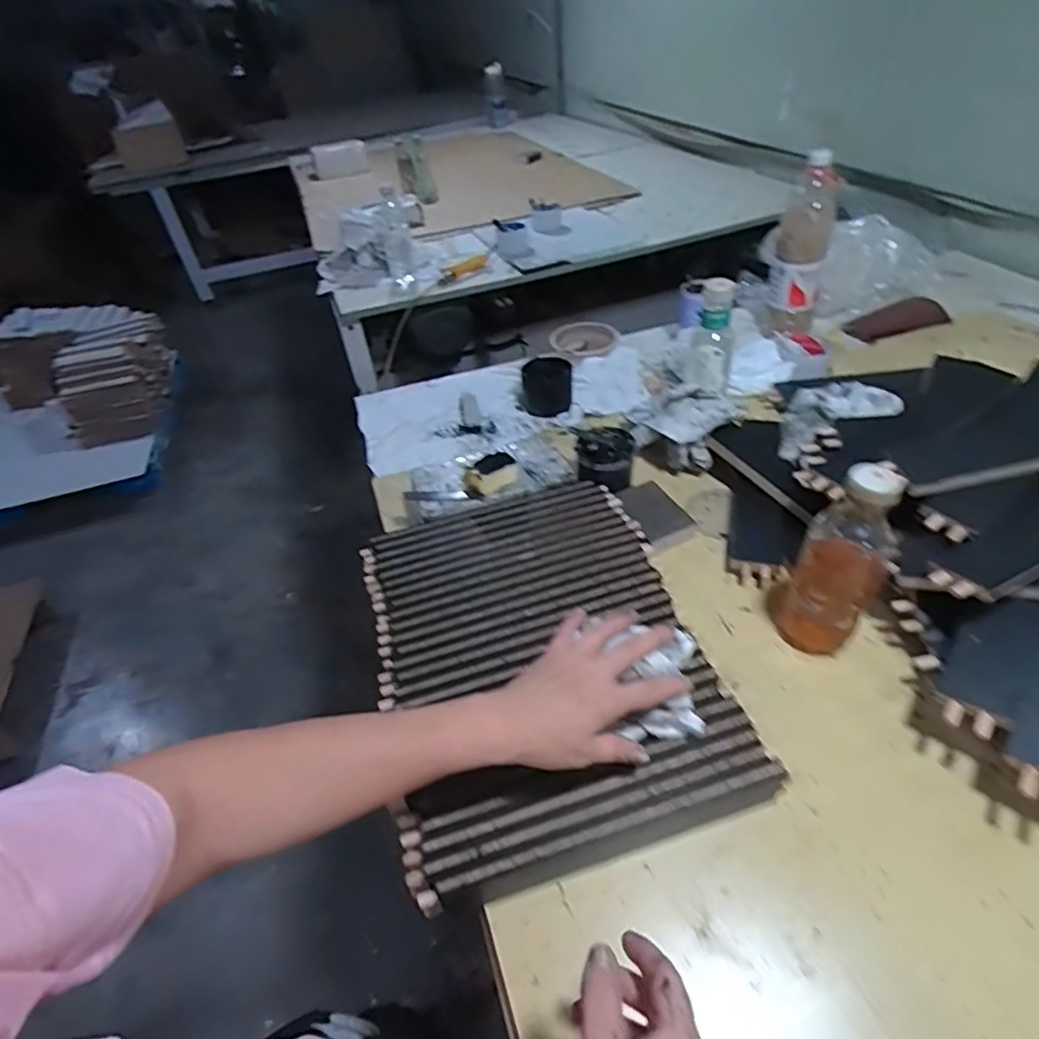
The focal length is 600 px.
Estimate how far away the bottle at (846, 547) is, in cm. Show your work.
Endpoints: (896, 471), (791, 647)
Actual size ≈ 19.4 cm
Apparent size = sqrt((896 - 791)^2 + (647 - 471)^2) = 205 px
Distance = focal length * actual size / apparent size = 600 * 19.4 / 205 = 56.8 cm
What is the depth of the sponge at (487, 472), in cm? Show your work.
Endpoints: (463, 484), (517, 465)
Actual size ≈ 7.1 cm
Apparent size = sqrt((517 - 463)^2 + (484 - 465)^2) = 57 px
Distance = focal length * actual size / apparent size = 600 * 7.1 / 57 = 74.7 cm
